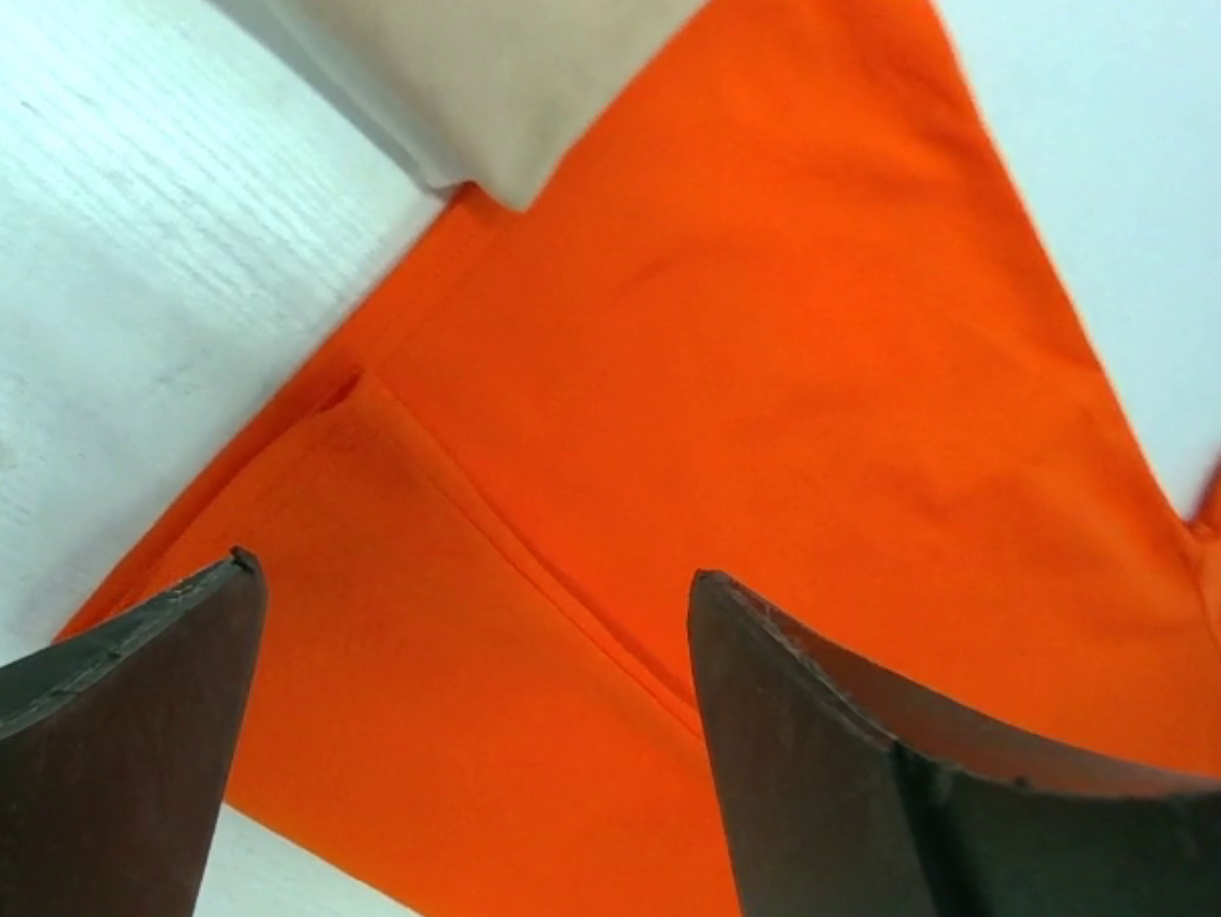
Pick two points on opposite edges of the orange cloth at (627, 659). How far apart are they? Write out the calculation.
Real size ≈ 34.9 cm
Endpoints: (357, 875), (1069, 308)
Size in pixels = sqrt((1069 - 357)^2 + (875 - 308)^2) = 910 px
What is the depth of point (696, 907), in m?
0.349
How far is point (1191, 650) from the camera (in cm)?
45.3
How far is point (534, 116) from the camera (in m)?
0.206
